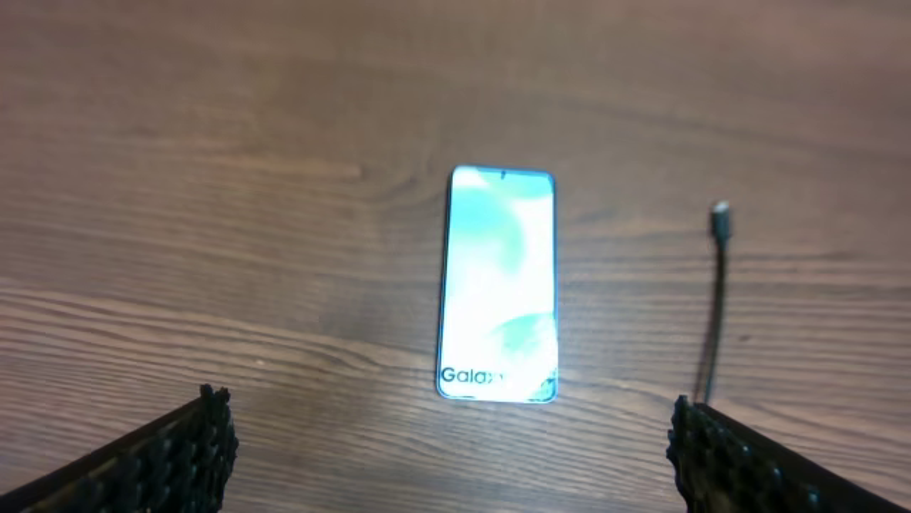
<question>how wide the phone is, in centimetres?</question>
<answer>7.5 cm</answer>
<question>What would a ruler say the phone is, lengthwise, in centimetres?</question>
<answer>15.8 cm</answer>
